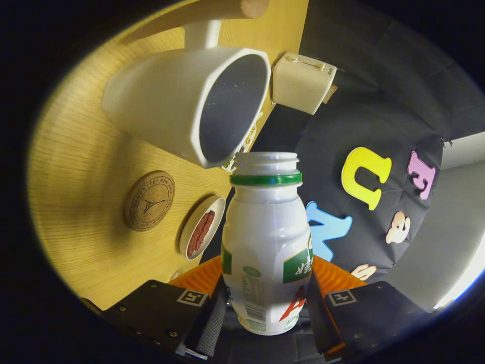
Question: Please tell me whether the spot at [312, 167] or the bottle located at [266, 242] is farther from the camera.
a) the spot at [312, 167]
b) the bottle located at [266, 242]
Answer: a) the spot at [312, 167]

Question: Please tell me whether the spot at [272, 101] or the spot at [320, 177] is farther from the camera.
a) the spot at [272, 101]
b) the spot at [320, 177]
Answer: b) the spot at [320, 177]

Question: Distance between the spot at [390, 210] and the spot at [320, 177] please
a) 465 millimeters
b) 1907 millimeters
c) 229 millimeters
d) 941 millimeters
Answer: a) 465 millimeters

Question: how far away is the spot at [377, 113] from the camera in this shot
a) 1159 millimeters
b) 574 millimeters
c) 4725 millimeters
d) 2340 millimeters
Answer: b) 574 millimeters

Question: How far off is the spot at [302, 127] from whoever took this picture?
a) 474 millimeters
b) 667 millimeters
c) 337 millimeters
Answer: b) 667 millimeters

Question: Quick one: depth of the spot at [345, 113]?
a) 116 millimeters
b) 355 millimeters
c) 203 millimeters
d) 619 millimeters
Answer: d) 619 millimeters

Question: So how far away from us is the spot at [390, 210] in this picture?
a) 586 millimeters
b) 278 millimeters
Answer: a) 586 millimeters

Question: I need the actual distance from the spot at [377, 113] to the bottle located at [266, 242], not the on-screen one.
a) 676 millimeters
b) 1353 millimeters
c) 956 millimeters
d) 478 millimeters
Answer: c) 956 millimeters

